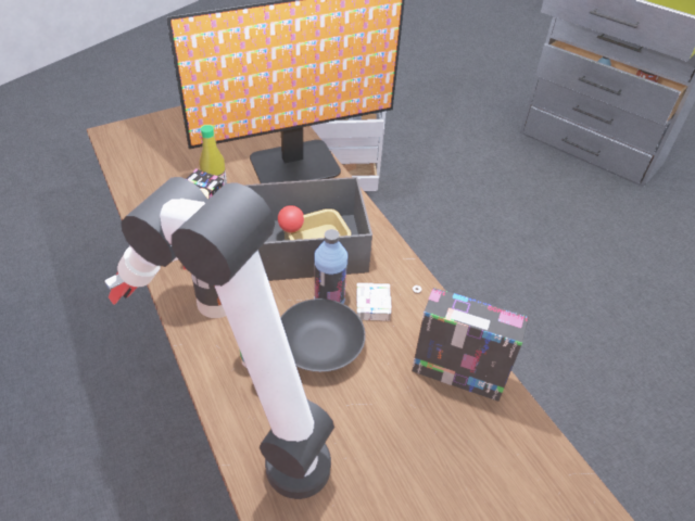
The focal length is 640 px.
Along the camera's viewing axis, the bowl located at <323, 334> is 133 cm out.
The distance from the camera to the bottle located at <330, 268> is 128 cm.
The difference in camera distance, the monitor located at <285, 74> minus the box located at <468, 343>, is 35 cm.
From the lens, the spot at pixel <329, 160> is about 173 cm away.
The spot at pixel <355, 261> sits 142 cm from the camera.
Of the pair the spot at pixel <197, 138> and the spot at pixel <648, 323>, the one farther out is the spot at pixel <648, 323>.
The photo places the spot at pixel <548, 201> at a depth of 270 cm.
